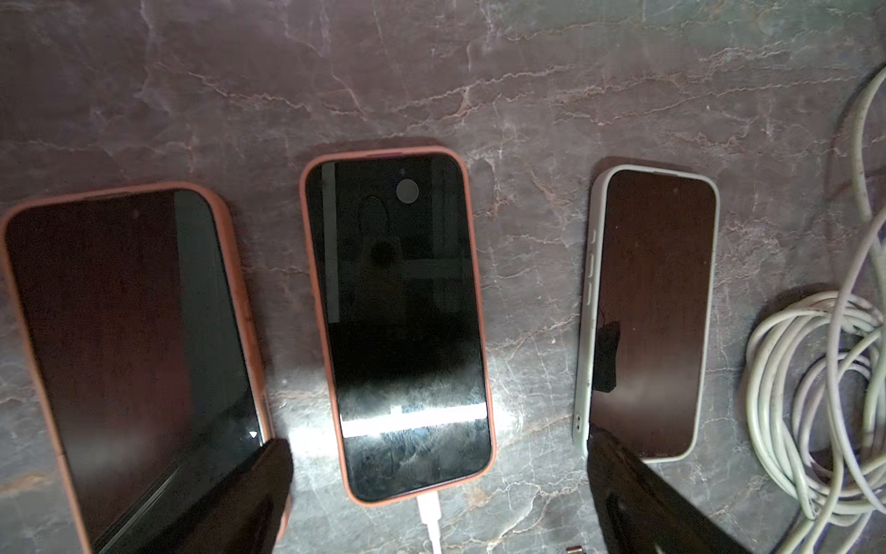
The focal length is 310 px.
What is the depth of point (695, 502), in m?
0.193
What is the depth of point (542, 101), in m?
0.163
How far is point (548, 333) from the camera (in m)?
0.169
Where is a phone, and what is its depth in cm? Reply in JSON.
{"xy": [386, 202], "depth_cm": 14.2}
